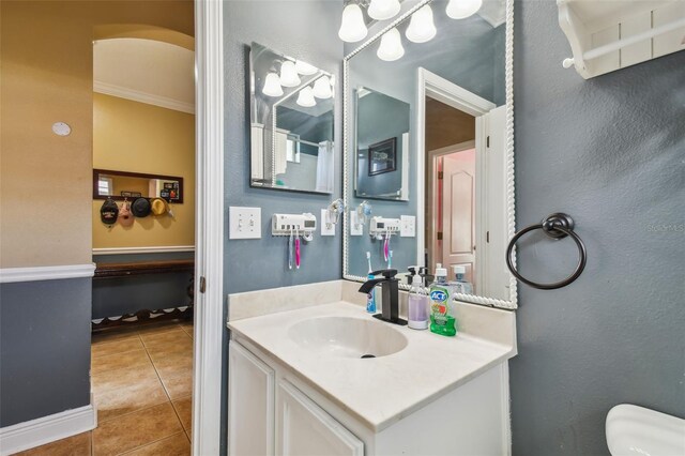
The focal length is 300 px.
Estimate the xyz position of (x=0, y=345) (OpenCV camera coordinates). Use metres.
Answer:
(-1.72, 0.59, 1.51)

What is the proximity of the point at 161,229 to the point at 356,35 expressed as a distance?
3220 mm

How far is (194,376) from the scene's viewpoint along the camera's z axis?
3.72 ft

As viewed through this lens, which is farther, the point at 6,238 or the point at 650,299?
the point at 6,238

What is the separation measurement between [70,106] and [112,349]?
2.16m

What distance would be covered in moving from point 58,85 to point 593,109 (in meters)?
2.36

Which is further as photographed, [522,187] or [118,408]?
[118,408]

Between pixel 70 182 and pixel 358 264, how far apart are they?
1646 mm

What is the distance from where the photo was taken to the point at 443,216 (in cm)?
112

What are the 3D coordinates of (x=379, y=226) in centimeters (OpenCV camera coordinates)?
(17, -1, 140)

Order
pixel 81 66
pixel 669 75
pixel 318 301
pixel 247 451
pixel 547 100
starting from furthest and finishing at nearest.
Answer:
1. pixel 81 66
2. pixel 318 301
3. pixel 247 451
4. pixel 547 100
5. pixel 669 75

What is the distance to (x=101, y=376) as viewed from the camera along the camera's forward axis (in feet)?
7.36

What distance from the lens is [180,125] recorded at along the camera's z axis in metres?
3.68

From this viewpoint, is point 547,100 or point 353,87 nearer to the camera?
point 547,100

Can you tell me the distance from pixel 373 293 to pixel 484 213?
0.53 m

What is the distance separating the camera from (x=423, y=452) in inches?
25.2

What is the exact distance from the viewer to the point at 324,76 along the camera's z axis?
1.41m

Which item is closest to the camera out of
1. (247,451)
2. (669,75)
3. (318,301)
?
(669,75)

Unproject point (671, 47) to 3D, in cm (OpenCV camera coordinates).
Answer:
(68, -37, 62)

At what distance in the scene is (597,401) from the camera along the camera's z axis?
28.5 inches

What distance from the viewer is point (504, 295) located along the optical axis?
89cm

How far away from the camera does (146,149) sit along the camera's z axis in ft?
11.3

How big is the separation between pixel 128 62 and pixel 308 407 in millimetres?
3493
